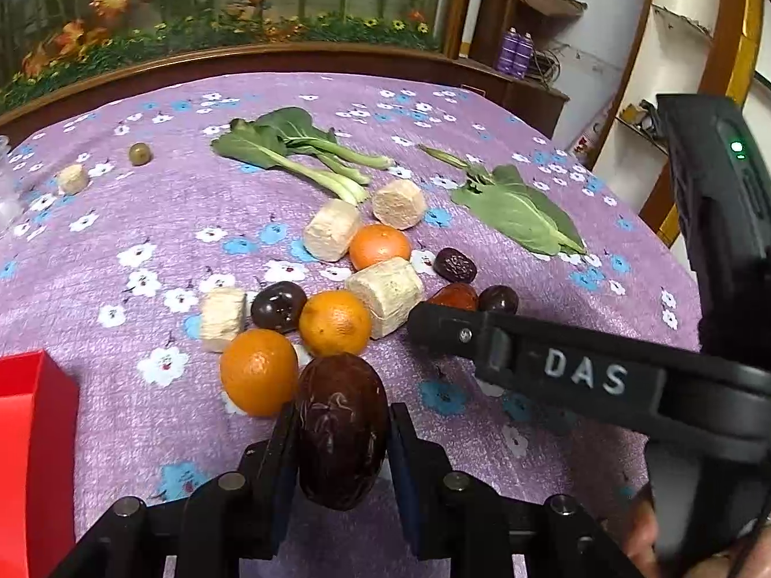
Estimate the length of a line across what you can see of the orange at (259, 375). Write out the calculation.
Actual size ≈ 3.5 cm
Edge pixels: (259, 328), (259, 416)
Size in pixels = 416 − 328 = 88 px
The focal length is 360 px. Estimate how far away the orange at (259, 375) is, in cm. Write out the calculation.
Depth = focal length × actual size / size in pixels = 360 × 3.5 / 88 = 14.3 cm
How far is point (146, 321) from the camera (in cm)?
17.4
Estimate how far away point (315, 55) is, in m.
0.958
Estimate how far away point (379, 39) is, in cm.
100.7
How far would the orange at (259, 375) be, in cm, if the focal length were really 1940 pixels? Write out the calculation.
Depth = focal length × actual size / size in pixels = 1940 × 3.5 / 88 = 77.2 cm
